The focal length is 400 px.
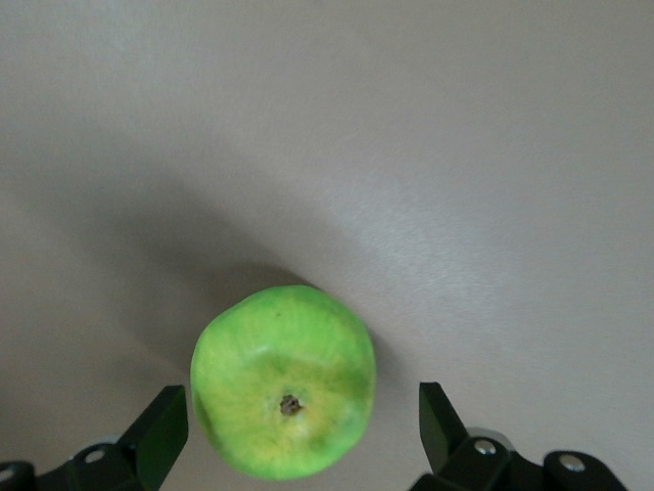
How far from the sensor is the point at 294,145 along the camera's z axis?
0.677ft

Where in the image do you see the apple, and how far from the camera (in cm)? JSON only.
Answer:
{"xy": [285, 394], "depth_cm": 13.4}

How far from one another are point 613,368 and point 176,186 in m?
0.252

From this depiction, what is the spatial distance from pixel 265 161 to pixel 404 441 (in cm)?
16.5

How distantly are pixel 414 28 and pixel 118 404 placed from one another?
25.2cm

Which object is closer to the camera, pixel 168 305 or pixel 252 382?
pixel 252 382

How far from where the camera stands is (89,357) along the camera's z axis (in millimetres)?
205

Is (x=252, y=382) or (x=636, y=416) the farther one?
(x=636, y=416)

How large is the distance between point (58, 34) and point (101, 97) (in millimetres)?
39

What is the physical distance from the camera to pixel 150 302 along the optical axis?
0.206 metres

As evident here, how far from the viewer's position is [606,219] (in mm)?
210

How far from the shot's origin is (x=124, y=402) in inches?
8.10

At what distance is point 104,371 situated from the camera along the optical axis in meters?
0.205

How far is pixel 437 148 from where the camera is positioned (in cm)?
20.8

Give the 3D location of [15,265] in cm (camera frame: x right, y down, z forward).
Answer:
(-16.3, 1.0, 20.4)

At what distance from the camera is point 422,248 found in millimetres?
208

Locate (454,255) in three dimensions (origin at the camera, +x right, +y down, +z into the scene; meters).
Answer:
(0.066, 0.004, 0.208)
